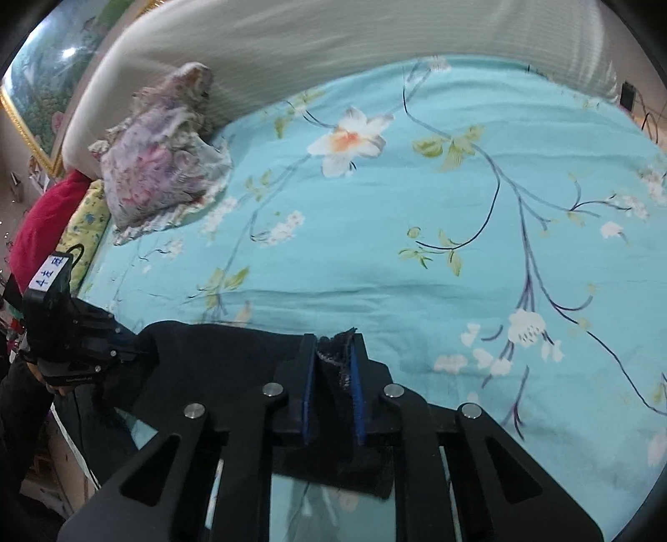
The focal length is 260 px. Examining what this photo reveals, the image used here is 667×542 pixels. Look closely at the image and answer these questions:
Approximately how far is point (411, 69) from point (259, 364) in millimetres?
361

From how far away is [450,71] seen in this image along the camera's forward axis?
21.4cm

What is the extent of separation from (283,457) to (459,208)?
203mm

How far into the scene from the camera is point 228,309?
21.5 centimetres

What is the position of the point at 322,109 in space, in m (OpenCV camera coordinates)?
(-0.011, -0.221, 0.288)

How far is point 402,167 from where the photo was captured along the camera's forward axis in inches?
8.31

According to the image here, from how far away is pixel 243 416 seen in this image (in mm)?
63

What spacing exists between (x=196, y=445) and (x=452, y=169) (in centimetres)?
23.8

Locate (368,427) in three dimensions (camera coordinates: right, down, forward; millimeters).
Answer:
(11, 43, 64)

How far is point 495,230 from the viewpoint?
149mm

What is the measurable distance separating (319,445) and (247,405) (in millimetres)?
75

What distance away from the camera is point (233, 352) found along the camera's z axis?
0.567 feet

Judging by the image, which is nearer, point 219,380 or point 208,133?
point 219,380

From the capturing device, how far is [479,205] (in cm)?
16.3

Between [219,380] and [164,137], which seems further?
[164,137]

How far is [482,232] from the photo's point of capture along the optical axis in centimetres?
15.3

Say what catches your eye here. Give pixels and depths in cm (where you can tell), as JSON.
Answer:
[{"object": "purple floral pillow", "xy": [162, 162], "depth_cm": 32.3}, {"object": "pants", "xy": [233, 358], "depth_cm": 17.0}, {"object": "ribbed cream headboard", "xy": [334, 46]}]

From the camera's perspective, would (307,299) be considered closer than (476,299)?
No
